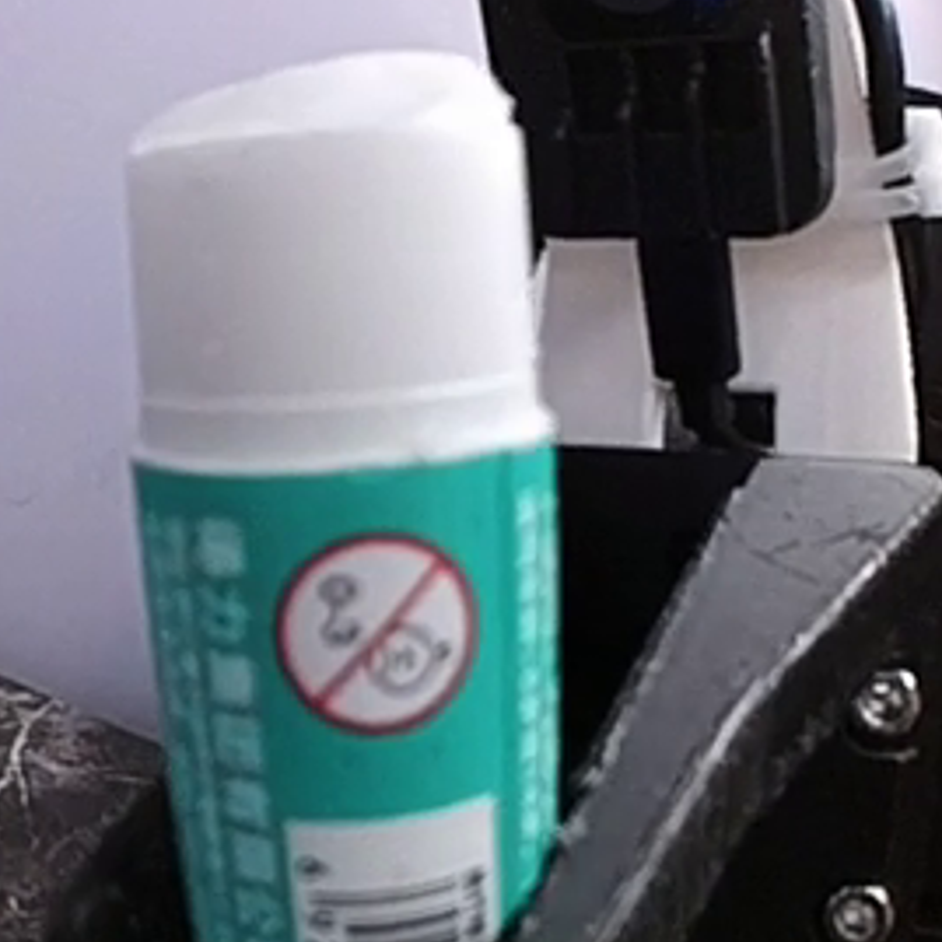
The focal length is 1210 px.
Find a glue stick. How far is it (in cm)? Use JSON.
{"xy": [344, 425], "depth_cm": 5.7}
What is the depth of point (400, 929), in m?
0.06
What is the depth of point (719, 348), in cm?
13.8
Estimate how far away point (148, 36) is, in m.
0.78
